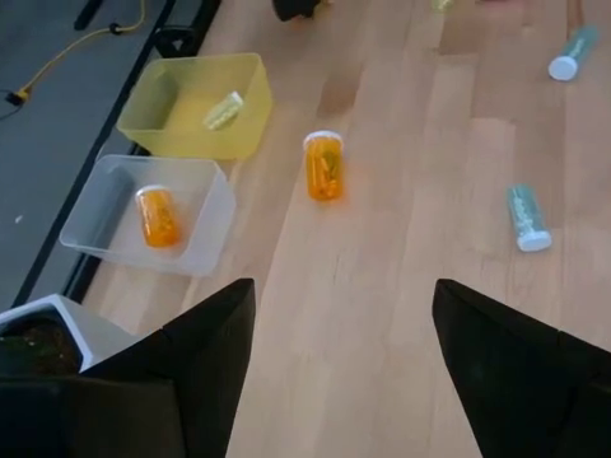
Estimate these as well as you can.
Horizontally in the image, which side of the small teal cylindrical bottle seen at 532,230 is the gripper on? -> Left
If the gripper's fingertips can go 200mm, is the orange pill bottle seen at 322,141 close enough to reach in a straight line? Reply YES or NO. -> NO
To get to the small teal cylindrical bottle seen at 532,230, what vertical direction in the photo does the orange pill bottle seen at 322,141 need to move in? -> Down
